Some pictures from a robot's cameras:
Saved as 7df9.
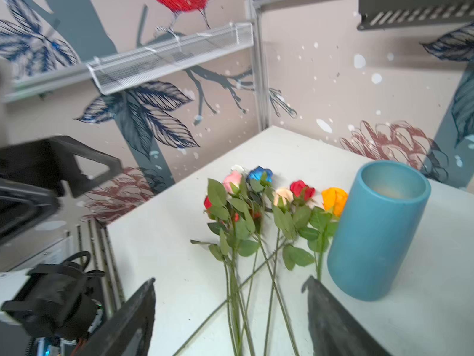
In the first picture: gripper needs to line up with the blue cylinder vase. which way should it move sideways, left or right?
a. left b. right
b.
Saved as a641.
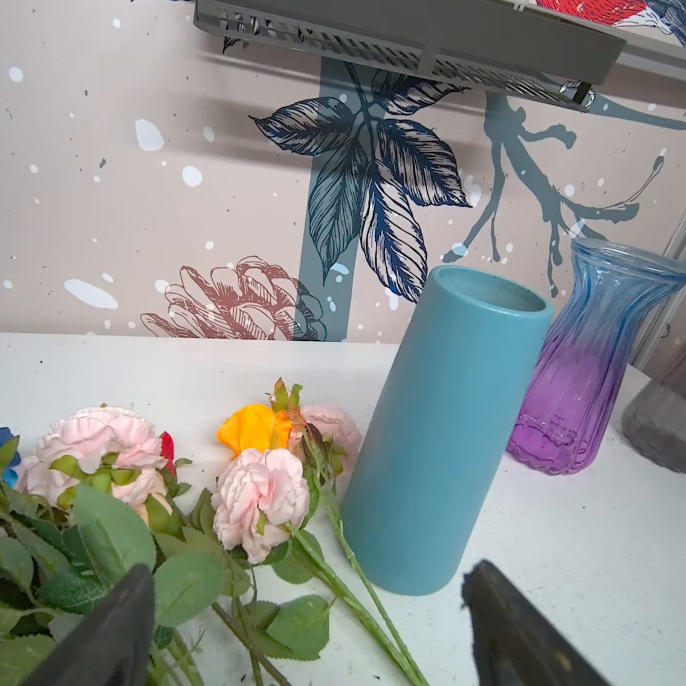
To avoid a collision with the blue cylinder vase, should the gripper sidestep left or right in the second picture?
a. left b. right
a.
